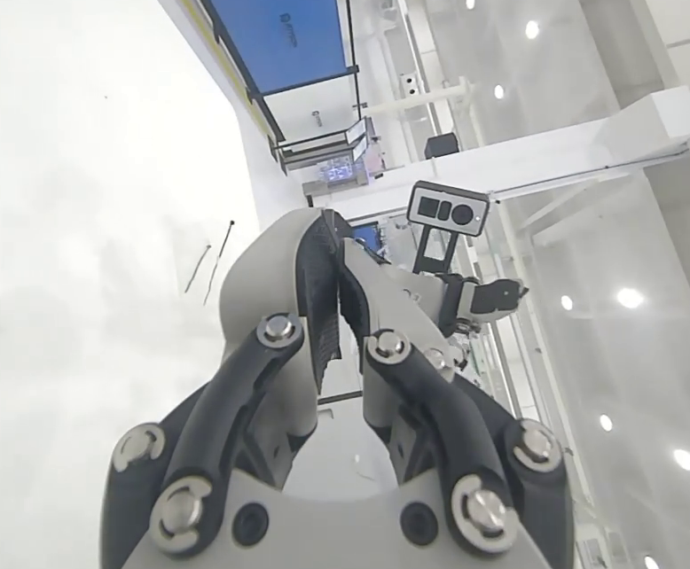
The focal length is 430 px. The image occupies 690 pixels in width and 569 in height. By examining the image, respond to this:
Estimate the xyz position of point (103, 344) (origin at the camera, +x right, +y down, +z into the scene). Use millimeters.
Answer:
(-174, 43, 293)

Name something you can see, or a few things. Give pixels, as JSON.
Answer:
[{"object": "zip tie", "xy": [216, 263]}]

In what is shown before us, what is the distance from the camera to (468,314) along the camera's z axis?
298mm

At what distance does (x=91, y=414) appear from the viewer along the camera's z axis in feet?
0.890

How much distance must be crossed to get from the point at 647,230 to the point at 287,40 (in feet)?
9.565

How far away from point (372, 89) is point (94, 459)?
4.708 meters

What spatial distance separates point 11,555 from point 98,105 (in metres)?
0.315

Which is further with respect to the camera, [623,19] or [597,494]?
[597,494]

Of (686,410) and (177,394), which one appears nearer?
(177,394)

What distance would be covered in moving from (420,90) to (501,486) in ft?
16.321

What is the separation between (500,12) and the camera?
3.670 meters

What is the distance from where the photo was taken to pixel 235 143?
72.3 centimetres

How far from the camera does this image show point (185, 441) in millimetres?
71

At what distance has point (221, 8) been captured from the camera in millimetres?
2292

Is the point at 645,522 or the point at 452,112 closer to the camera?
the point at 645,522

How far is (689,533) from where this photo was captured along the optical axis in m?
3.221

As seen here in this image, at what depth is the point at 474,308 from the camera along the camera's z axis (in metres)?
0.294

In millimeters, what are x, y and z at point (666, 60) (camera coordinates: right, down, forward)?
(1884, -1306, 2269)
